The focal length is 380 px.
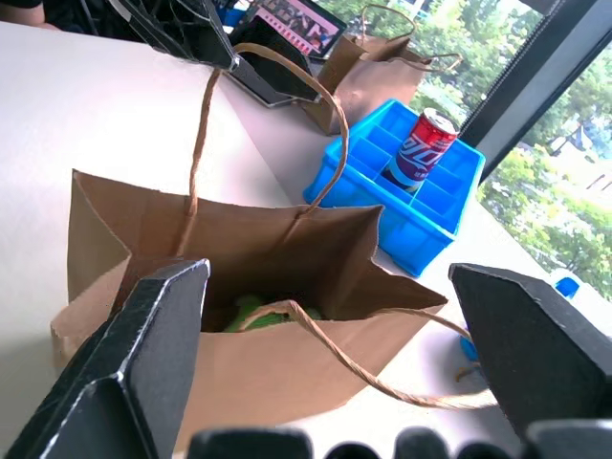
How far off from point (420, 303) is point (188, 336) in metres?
0.224

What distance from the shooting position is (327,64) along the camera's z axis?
64.2 cm

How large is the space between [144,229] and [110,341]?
0.598 ft

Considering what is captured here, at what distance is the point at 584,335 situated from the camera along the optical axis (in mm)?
64

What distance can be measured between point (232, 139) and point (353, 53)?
243 millimetres

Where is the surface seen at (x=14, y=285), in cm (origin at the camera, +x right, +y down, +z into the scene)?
(-20.9, 4.1, 27.1)

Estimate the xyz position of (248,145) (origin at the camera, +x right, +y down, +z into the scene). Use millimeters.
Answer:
(-78, -123, 557)

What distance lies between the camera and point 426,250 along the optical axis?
1.553 ft

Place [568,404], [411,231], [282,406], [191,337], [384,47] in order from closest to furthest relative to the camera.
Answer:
[568,404], [191,337], [282,406], [411,231], [384,47]

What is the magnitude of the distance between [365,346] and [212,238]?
127 mm

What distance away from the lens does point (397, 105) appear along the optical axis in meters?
0.675

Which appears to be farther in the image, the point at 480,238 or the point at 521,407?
the point at 480,238

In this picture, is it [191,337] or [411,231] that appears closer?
[191,337]

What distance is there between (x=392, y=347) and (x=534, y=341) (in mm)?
213

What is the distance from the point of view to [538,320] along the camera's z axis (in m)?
0.070

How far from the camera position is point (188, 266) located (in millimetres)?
93

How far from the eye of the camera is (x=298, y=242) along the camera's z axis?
308 millimetres

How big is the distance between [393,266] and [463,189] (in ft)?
0.664

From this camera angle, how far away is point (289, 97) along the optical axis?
70.4cm

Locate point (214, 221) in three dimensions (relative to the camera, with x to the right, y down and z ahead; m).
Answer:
(-0.057, -0.005, 0.251)

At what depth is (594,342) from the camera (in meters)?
0.063

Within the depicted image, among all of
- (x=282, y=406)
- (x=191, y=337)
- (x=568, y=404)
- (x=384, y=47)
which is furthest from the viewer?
(x=384, y=47)
